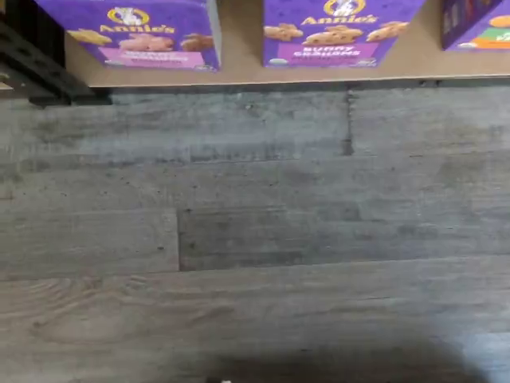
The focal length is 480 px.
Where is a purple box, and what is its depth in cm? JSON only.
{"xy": [353, 33], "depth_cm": 47.2}
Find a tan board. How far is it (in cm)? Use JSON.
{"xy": [417, 56], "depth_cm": 58.6}
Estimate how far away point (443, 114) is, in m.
0.651
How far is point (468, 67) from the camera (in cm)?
58.6
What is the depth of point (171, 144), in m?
0.648
